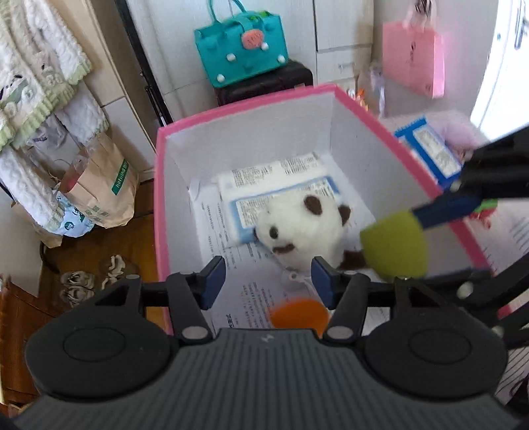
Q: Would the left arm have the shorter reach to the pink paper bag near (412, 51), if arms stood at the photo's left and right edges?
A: No.
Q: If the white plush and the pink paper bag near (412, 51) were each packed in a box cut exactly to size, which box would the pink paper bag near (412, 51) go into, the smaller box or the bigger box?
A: The bigger box.
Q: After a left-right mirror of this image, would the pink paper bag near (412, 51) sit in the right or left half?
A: Left.
